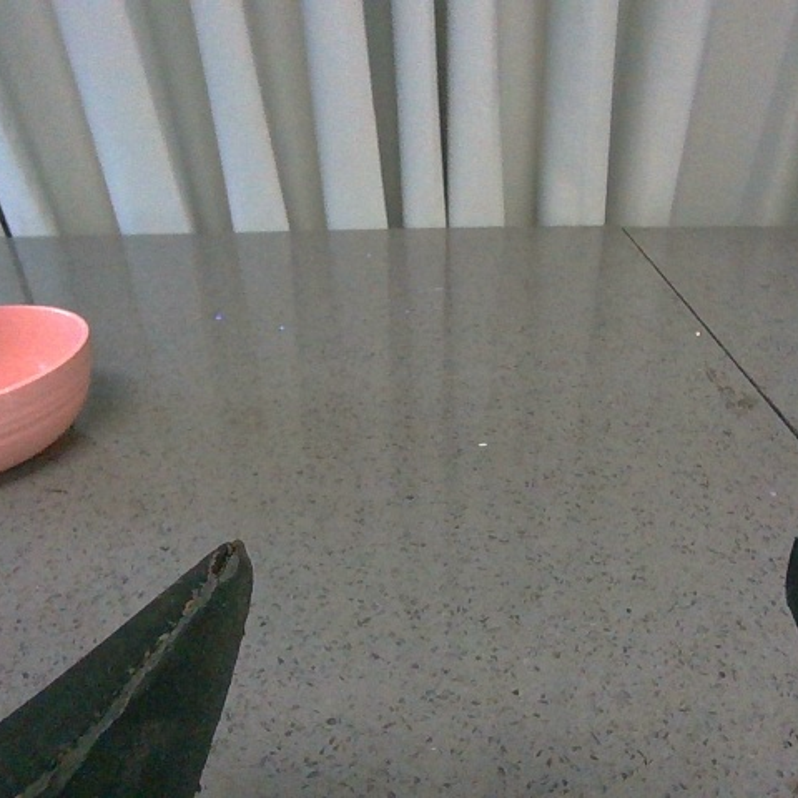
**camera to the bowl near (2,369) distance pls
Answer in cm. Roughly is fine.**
39

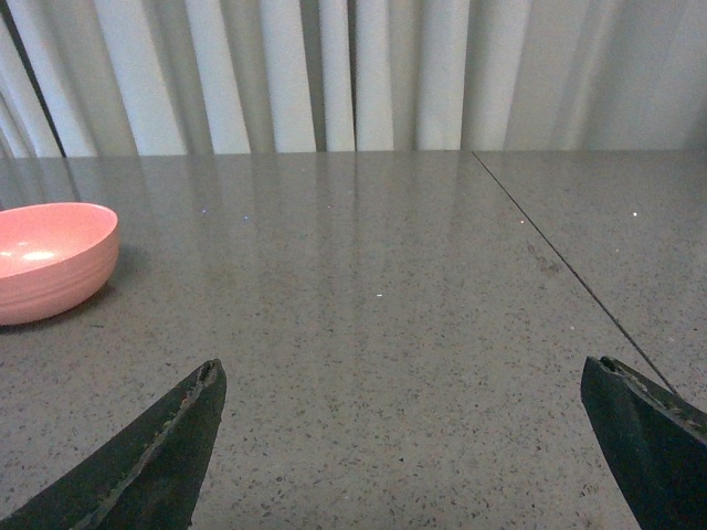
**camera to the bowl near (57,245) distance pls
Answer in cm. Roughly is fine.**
38

